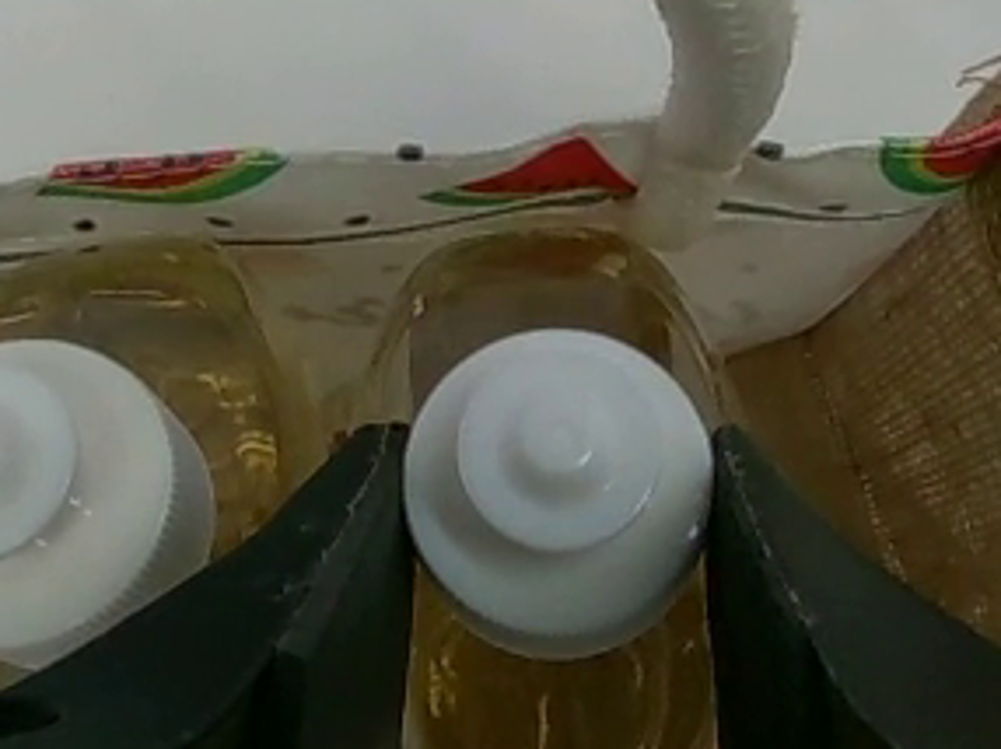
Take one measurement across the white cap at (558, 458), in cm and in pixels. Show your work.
Physical span ≈ 3.0 cm
Edge pixels: (558, 330), (558, 656)
Span in the image = 656 - 330 = 326 px
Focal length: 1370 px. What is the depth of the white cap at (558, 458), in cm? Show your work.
Depth = focal length · physical span / span in the image = 1370 · 3.0 / 326 = 12.6 cm
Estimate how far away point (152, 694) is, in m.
0.079
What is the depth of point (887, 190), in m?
0.184
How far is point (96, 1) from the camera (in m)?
0.354
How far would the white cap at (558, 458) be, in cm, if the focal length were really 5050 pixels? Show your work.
Depth = focal length · physical span / span in the image = 5050 · 3.0 / 326 = 46.5 cm
